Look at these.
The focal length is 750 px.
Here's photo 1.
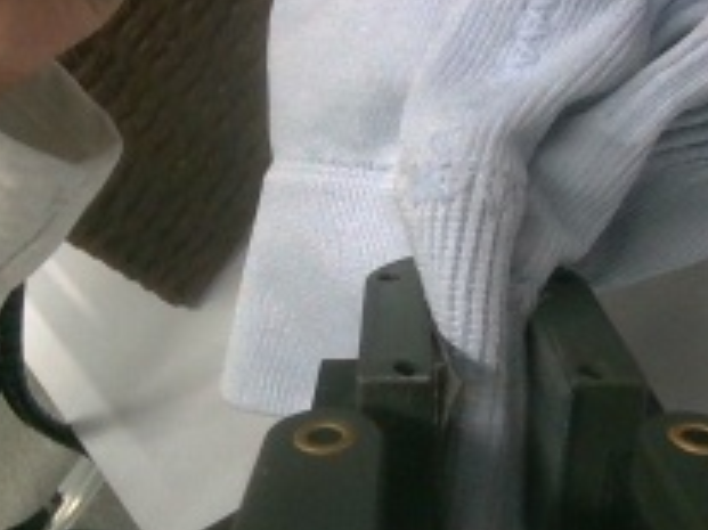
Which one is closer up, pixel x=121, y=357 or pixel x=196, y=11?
Pixel x=196, y=11.
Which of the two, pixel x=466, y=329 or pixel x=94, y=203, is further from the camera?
Pixel x=94, y=203.
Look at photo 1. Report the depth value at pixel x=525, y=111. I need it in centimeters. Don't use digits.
Nine centimetres.
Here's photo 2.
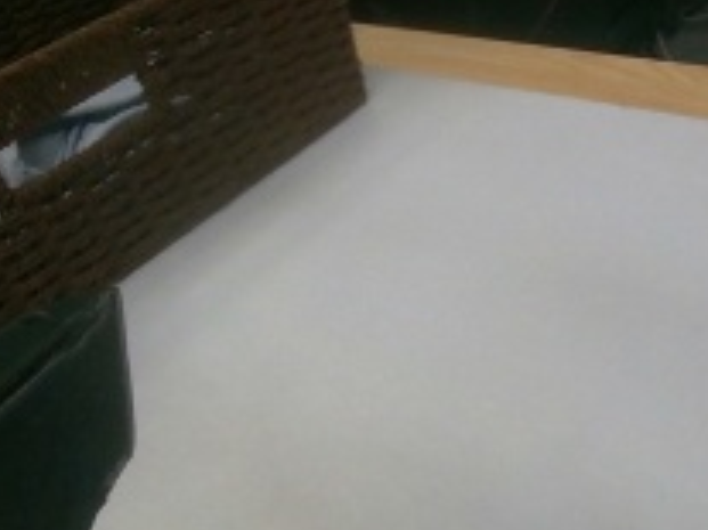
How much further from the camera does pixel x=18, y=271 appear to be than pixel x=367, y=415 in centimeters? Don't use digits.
Six centimetres.
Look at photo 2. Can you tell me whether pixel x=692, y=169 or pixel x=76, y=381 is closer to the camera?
Pixel x=76, y=381.
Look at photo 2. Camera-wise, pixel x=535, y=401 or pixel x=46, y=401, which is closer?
Pixel x=46, y=401.
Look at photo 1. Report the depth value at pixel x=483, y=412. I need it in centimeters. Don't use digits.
Nine centimetres.
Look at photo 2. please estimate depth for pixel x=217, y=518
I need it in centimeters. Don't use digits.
Twenty-seven centimetres.
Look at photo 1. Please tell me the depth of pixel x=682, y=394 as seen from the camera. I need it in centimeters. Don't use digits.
Twenty-one centimetres.
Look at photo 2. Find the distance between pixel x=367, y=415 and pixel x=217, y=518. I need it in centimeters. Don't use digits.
Seven centimetres.
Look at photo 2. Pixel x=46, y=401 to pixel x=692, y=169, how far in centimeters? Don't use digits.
Thirty-five centimetres.
